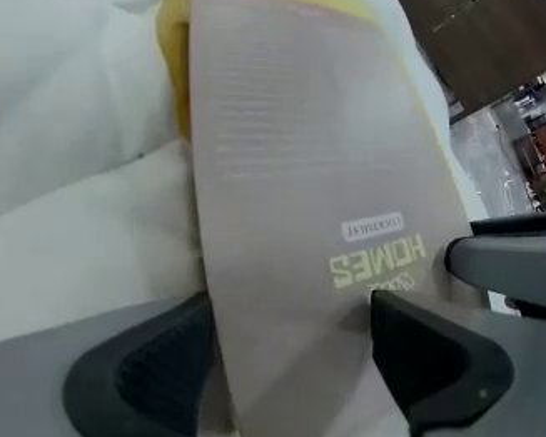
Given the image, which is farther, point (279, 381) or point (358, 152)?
point (358, 152)

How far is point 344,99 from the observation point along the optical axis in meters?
0.111

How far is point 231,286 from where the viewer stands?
8.6cm

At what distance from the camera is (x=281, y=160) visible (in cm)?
9.9

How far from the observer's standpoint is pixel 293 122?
0.336 feet

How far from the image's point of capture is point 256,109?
99 mm

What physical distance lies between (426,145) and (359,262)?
0.287ft

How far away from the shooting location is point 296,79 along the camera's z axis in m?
0.105

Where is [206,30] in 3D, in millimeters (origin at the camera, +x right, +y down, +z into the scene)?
(-34, -89, 98)

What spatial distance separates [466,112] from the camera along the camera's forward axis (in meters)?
0.829

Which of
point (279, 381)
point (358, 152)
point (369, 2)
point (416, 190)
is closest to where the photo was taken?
point (279, 381)

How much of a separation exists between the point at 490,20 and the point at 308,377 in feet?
3.876

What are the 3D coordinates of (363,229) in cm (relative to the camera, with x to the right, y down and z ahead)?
(3.8, 0.5, 10.4)

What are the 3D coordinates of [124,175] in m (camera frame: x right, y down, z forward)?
(-0.077, -0.020, 0.120)

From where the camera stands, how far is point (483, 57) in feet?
2.138

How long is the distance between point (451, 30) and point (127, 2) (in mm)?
1109

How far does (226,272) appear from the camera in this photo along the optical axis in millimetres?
87

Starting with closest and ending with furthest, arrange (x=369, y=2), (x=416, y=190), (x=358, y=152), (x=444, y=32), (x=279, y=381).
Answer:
(x=279, y=381) < (x=358, y=152) < (x=416, y=190) < (x=369, y=2) < (x=444, y=32)

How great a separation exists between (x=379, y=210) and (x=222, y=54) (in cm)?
10.4

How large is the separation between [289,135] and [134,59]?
0.379ft

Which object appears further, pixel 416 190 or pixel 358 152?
pixel 416 190

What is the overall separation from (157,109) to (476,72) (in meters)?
1.149

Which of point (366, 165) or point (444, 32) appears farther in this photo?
point (444, 32)
